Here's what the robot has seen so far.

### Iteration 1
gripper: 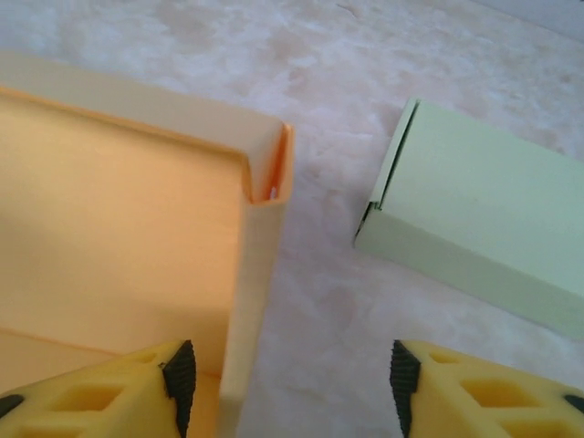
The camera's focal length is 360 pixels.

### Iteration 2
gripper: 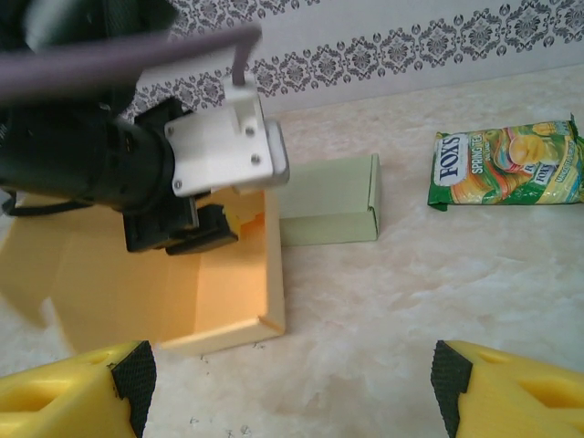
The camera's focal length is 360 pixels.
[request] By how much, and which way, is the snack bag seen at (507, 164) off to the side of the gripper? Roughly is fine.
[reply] right: 0.22 m
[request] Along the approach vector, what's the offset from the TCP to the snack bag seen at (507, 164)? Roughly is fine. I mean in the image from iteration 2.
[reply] 0.29 m

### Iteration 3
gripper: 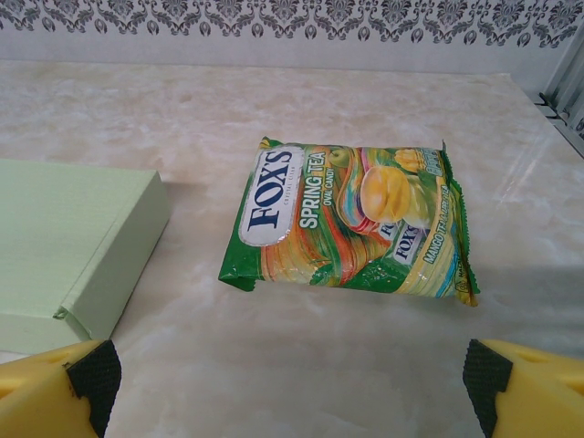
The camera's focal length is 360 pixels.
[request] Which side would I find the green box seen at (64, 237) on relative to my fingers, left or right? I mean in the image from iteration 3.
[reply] left
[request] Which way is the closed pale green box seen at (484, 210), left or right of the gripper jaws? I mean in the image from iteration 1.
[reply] right
